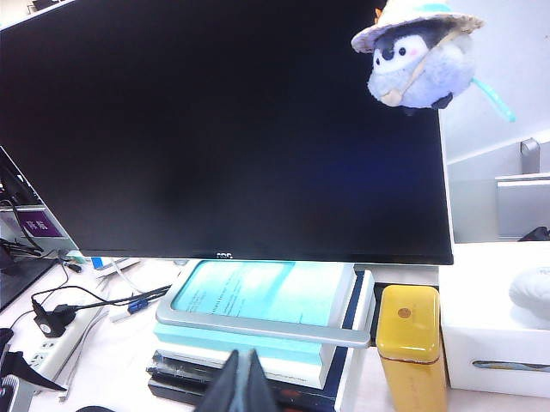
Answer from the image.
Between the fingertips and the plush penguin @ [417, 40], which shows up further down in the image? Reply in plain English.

In the image, the fingertips appear further down.

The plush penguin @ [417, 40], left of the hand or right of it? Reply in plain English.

Looks like right.

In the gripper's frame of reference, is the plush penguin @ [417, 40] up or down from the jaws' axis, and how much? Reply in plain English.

Shift 4.5 centimeters up.

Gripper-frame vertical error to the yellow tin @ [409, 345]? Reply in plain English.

It's 23.7 centimeters down.

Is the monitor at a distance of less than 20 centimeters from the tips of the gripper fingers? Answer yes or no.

no

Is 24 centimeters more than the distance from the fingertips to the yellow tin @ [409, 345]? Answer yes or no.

no

